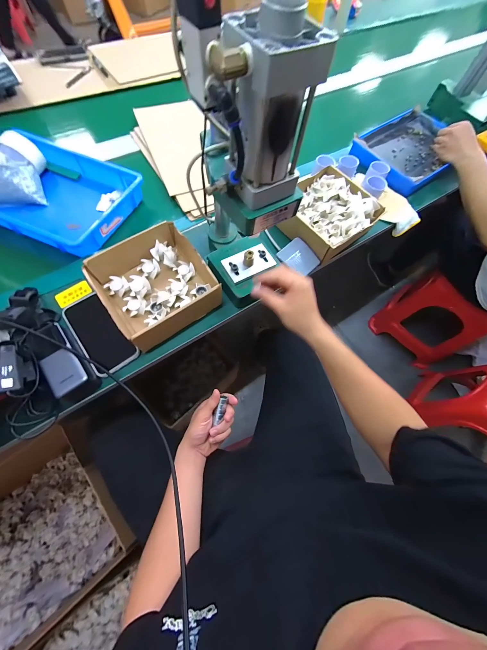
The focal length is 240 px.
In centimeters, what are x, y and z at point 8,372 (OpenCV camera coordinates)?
(-34.1, 6.8, 34.3)

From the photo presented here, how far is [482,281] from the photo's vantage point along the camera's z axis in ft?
2.531

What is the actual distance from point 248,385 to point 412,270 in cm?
101.9

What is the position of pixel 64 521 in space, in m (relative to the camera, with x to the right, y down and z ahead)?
(-0.615, 0.673, 0.812)

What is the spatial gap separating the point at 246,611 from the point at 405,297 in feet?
4.054

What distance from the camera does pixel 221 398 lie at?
0.466 m

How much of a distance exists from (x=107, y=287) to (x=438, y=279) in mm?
1179

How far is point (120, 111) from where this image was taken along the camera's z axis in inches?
32.74

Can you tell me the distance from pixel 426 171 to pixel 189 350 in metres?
1.080

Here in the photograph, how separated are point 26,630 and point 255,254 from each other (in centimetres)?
123.8

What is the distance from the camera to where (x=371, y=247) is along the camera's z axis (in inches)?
53.20

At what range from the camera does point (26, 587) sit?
0.731 metres

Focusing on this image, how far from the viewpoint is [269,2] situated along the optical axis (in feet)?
0.596

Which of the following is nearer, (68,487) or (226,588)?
(226,588)

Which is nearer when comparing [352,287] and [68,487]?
[68,487]

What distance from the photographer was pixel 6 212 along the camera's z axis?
1.765ft

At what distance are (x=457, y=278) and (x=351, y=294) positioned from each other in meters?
0.559

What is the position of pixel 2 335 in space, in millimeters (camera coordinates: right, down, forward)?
(-435, 18, 427)

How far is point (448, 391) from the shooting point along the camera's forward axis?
113.8 centimetres

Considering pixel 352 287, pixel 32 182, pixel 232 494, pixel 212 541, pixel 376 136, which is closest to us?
pixel 212 541

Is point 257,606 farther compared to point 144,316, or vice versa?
point 144,316

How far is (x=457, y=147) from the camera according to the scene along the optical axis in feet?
2.093

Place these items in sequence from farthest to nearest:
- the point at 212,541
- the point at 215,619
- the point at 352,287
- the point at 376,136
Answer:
the point at 352,287
the point at 376,136
the point at 212,541
the point at 215,619
